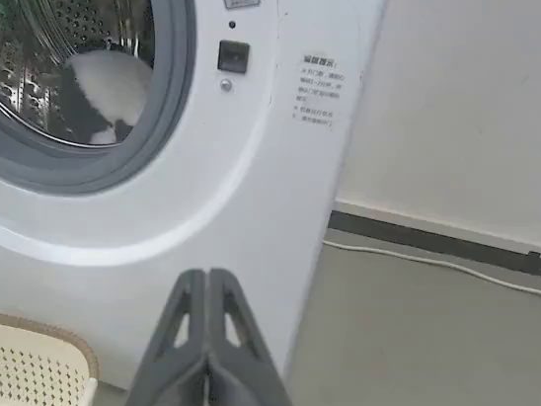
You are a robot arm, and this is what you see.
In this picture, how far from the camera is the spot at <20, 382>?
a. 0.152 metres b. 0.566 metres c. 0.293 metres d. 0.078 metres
b
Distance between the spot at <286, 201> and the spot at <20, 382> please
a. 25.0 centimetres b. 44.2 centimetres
b
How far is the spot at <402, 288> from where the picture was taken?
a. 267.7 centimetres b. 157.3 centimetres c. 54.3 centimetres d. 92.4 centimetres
d
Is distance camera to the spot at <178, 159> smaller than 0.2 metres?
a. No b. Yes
a
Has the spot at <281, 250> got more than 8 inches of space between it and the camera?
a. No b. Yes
b
